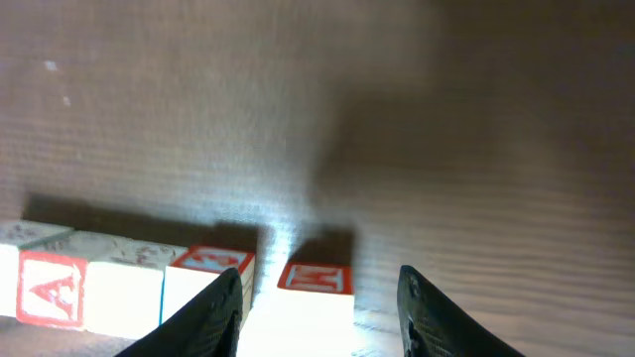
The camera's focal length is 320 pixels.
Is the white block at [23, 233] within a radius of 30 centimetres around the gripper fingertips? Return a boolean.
true

